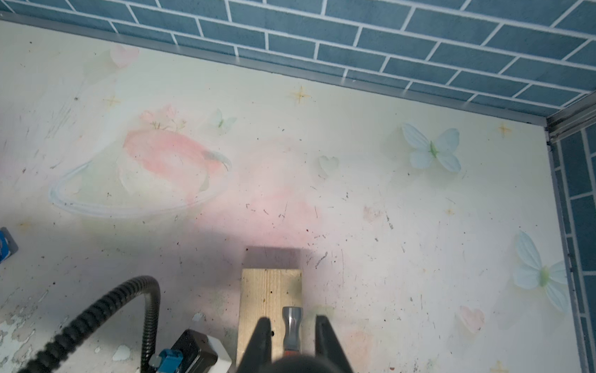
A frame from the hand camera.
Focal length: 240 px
What is the direct line distance between the surface at (372, 309) and the back wall at (385, 27)? No need to be exact. Around 40 cm.
At what distance from the camera does the surface at (259, 89) appear? No need to be exact. It's 44 cm away.
How far does the camera sit from the surface at (372, 309)? No need to be exact. 35 cm or so.
Where along the depth axis is the back wall at (385, 27), counting from the camera? No need to be exact. Close to 38 cm.
The surface at (372, 10) or the surface at (491, 185), which one's closer? The surface at (372, 10) is closest.
Please identify which of the surface at (70, 75) and the surface at (65, 275) is nearest the camera. Should be the surface at (65, 275).
